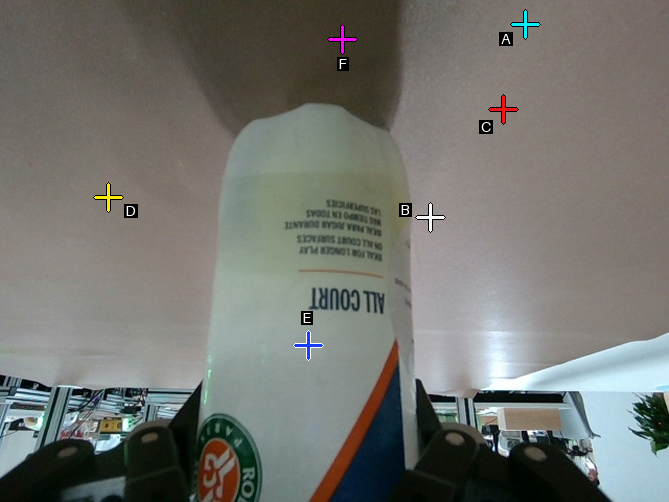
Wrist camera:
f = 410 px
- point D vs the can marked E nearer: can marked E
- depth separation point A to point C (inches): 1.3
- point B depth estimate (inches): 9.4
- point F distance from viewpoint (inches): 5.3
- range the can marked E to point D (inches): 6.8
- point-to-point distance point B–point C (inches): 3.4
